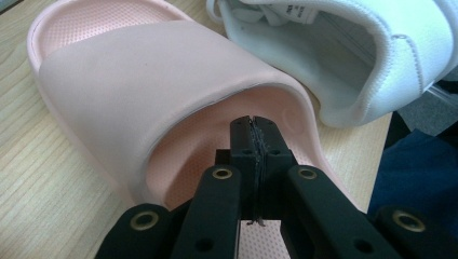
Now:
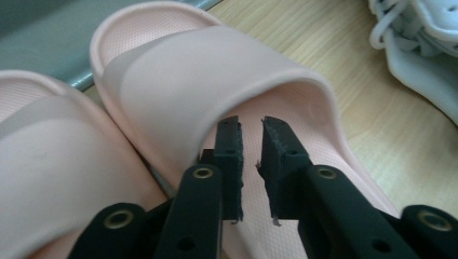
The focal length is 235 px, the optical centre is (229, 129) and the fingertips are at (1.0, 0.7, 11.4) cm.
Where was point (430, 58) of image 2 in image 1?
[279, 27]
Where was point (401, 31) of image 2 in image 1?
[243, 2]
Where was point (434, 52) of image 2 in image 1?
[281, 20]
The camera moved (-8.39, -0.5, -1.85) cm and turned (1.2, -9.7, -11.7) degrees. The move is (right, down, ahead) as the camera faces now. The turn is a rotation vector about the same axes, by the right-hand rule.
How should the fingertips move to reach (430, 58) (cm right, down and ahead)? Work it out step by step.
Match in image 1: (279, 27)
Lens distortion: small
Without the rotation = (279, 27) rotated by (-1.2, 9.7, 11.7) degrees = (342, 44)
Disparity in x = 342 − 430 = -88 px
Pixels from centre = 342 − 229 = 113 px
Depth = (focal length × move right − pixels from centre × move ahead) / disparity = (235 × (-8.39) − 113 × (-1.85)) / (-88) = (-1971.65 − (-209.05)) / (-88) = -1762.6 / (-88) = 20.0 cm
Right of the camera ≈ 17.3 cm
Down from the camera ≈ -6.1 cm
From the fingertips = (right, down, depth) − fingertips = (17.3, -6.1, 20.0) − (1.0, 0.7, 11.4) = (16.3, -6.8, 8.6) cm
Would the fingertips close on that exact spot? no
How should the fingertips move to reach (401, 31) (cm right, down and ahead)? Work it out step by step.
Match in image 1: (243, 2)
Lens distortion: small
Without the rotation = (243, 2) rotated by (-1.2, 9.7, 11.7) degrees = (309, 14)
Disparity in x = 309 − 401 = -92 px
Pixels from centre = 309 − 229 = 80 px
Depth = (focal length × move right − pixels from centre × move ahead) / disparity = (235 × (-8.39) − 80 × (-1.85)) / (-92) = (-1971.65 − (-148)) / (-92) = -1823.65 / (-92) = 19.8 cm
Right of the camera ≈ 14.7 cm
Down from the camera ≈ -8.4 cm
From the fingertips = (right, down, depth) − fingertips = (14.7, -8.4, 19.8) − (1.0, 0.7, 11.4) = (13.7, -9.1, 8.4) cm
Would the fingertips close on that exact spot? no
